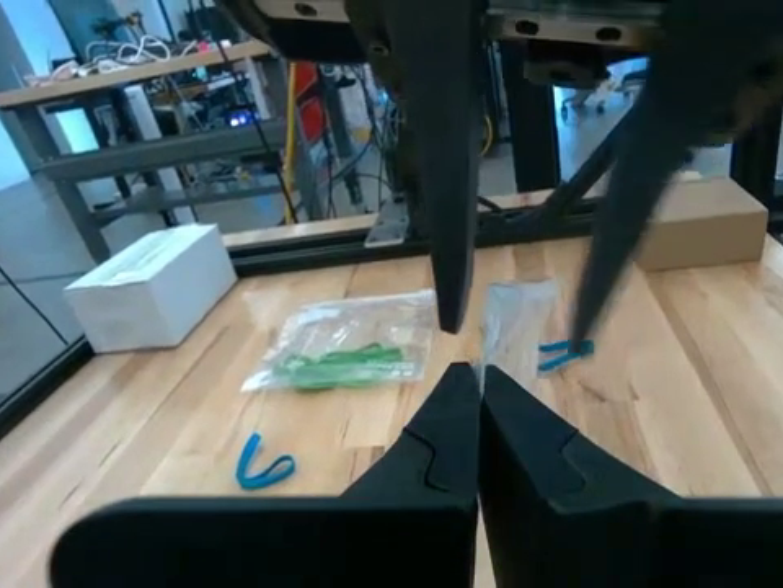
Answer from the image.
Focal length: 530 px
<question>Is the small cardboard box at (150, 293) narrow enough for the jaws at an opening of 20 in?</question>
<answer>Yes</answer>
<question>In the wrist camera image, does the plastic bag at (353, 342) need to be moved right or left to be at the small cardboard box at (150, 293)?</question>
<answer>Left</answer>
